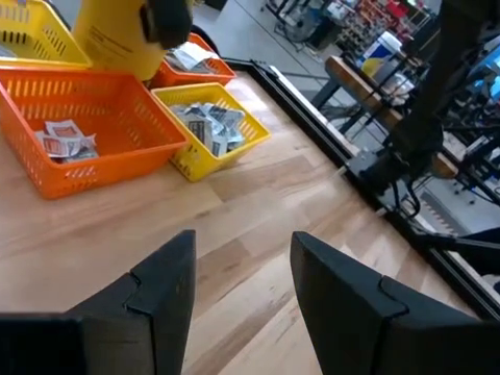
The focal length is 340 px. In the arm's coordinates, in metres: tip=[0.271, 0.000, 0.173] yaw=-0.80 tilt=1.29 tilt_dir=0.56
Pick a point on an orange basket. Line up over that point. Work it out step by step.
Orange basket: at (101, 99)
Spot straight below the gripper: below the picture
Error right in the picture: about -0.061 m
Error up in the picture: about 0.276 m
Picture right, in the arm's axes = (cos(yaw), sin(yaw)) = (cos(-0.80), sin(-0.80)) = (0.697, -0.717)
Picture up, in the arm's axes = (-sin(yaw), cos(yaw)) = (0.717, 0.697)
Move = error right * picture right + error up * picture up = -0.061 * (0.697, -0.717) + 0.276 * (0.717, 0.697) = (0.155, 0.236) m
New position = tip + move = (0.271, 0.000) + (0.155, 0.236) = (0.426, 0.236) m
Distance to move = sqrt(0.155^2 + 0.236^2) = 0.282 m
Already lined up (within 0.02 m)? 0.282 >= 0.02, so no
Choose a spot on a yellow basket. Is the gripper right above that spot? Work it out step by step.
Yellow basket: at (25, 27)
Spot straight below the gripper: below the picture
Error right in the picture: about -0.168 m
Error up in the picture: about 0.333 m
Picture right, in the arm's axes = (cos(yaw), sin(yaw)) = (cos(-0.80), sin(-0.80)) = (0.697, -0.717)
Picture up, in the arm's axes = (-sin(yaw), cos(yaw)) = (0.717, 0.697)
Move = error right * picture right + error up * picture up = -0.168 * (0.697, -0.717) + 0.333 * (0.717, 0.697) = (0.122, 0.353) m
New position = tip + move = (0.271, 0.000) + (0.122, 0.353) = (0.393, 0.353) m
Distance to move = sqrt(0.122^2 + 0.353^2) = 0.373 m
Lined up (within 0.02 m)? 0.373 >= 0.02, so no
